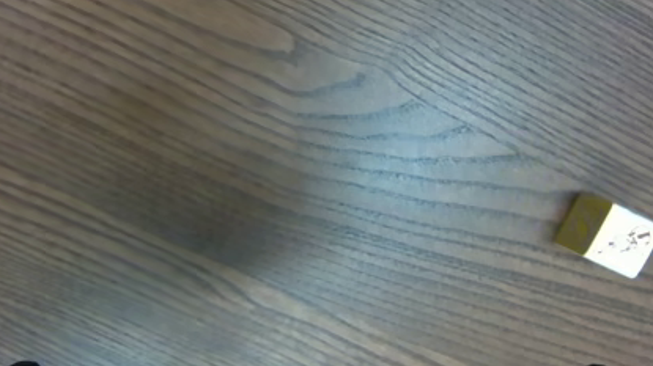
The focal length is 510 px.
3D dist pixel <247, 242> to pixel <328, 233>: 0.043 metres
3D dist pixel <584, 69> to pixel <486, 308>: 0.138 metres
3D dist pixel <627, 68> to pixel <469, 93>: 0.085 metres
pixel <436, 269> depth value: 0.283 metres
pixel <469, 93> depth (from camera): 0.273 metres
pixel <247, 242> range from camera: 0.269 metres
